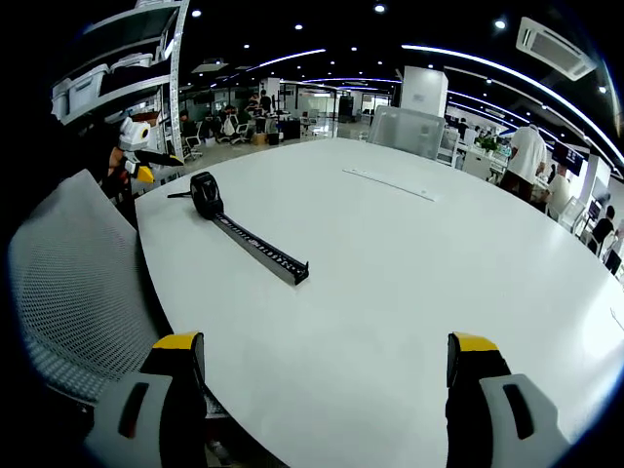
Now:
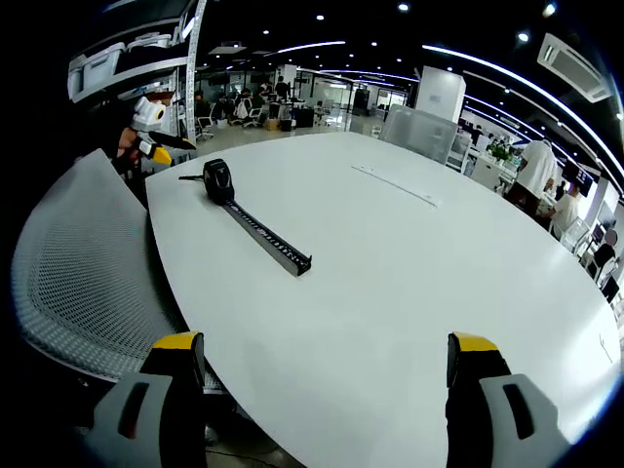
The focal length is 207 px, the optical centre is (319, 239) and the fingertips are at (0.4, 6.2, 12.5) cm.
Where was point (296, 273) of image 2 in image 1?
[293, 282]
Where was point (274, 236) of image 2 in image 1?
[267, 246]
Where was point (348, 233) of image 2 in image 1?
[344, 236]
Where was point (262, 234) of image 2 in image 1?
[254, 245]
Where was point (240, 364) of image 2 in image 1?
[239, 375]
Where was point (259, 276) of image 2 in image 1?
[254, 288]
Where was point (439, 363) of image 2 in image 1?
[442, 360]
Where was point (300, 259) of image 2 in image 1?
[297, 267]
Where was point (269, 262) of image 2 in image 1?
[264, 273]
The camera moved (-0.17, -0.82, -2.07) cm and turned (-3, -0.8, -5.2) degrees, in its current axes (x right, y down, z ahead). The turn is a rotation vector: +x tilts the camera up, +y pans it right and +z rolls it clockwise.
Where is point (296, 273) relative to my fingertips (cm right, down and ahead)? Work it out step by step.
Match in image 1: (293, 282)
Lens distortion: small
Without the rotation = (293, 282) rotated by (3, 0.8, 5.2) degrees = (293, 268)
Shift in y = 268 - 273 = -5 px, too small to triangulate
Estimated depth ~ 27.7 cm
Right of the camera = (x - centre x) * depth / focal length = (296 - 319) * 27.7 / 207 = -3.1 cm
Down from the camera = (y - centre y) * depth / focal length = (273 - 239) * 27.7 / 207 = 4.5 cm
From the fingertips = (right, down, depth) - fingertips = (-3.1, 4.5, 27.7) - (0.4, 6.2, 12.5) = (-3.5, -1.7, 15.2) cm
Is that point where the fingertips would close? no
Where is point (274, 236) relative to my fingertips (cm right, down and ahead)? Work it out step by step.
Match in image 1: (267, 246)
Lens distortion: small
Without the rotation = (267, 246) rotated by (3, 0.8, 5.2) degrees = (270, 231)
Shift in y = 231 - 236 = -5 px, too small to triangulate
Estimated depth ~ 31.7 cm
Right of the camera ~ -7.1 cm
Down from the camera ~ -0.5 cm
From the fingertips = (right, down, depth) - fingertips = (-7.1, -0.5, 31.7) - (0.4, 6.2, 12.5) = (-7.5, -6.7, 19.2) cm
Is that point where the fingertips would close? no
